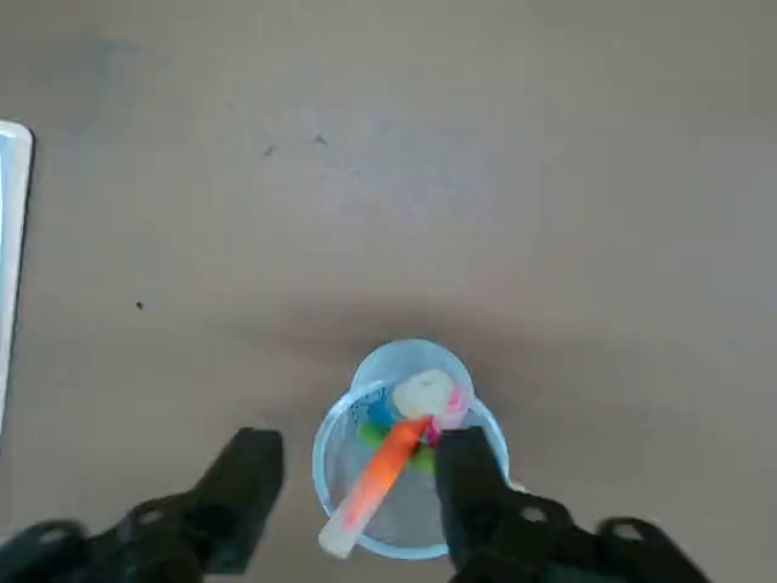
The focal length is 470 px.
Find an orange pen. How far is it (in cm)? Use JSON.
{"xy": [346, 522], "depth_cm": 20.7}
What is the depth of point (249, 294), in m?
0.305
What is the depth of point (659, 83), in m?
0.279
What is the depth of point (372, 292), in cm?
30.1
